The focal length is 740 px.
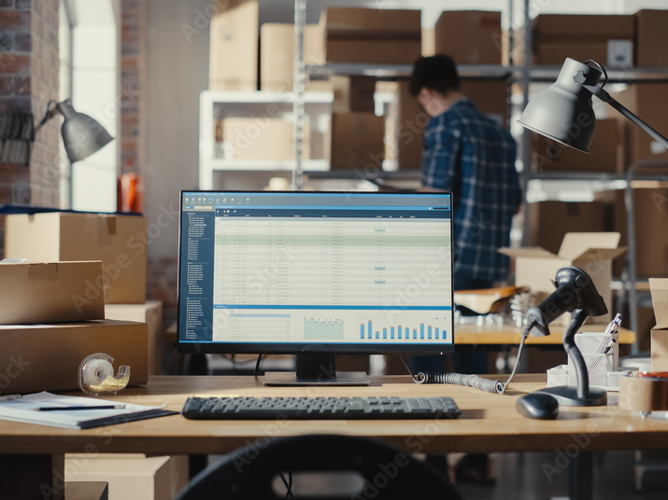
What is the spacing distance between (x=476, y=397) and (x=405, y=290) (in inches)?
9.9

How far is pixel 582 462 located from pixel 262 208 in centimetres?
106

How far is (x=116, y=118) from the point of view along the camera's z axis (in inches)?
160

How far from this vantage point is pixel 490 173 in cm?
307

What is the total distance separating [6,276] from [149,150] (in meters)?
3.49

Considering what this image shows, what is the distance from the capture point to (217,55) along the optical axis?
4.52 m

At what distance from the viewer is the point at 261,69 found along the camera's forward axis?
15.1 feet

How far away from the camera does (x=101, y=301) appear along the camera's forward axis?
152 centimetres

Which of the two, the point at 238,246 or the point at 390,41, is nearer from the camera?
the point at 238,246

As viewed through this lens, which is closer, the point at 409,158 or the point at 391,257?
the point at 391,257

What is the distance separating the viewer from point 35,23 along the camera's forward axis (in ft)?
8.05

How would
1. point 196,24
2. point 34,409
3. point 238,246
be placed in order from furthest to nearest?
point 196,24 → point 238,246 → point 34,409

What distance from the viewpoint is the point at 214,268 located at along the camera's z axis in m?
1.49

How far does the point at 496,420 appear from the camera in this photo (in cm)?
121

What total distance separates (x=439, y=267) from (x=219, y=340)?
0.47 meters

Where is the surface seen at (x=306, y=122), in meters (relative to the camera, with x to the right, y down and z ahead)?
(-0.17, -0.79, 4.57)

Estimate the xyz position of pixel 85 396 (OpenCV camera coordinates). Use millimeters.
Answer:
(-458, 271, 1360)

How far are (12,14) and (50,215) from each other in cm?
78

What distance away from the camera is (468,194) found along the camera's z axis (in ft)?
9.90

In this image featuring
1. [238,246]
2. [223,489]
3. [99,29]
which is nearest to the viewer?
[223,489]

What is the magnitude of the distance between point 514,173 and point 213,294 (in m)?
1.99

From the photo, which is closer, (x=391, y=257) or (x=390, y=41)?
(x=391, y=257)

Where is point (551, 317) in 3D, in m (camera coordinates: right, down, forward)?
(0.38, 0.12, 1.30)
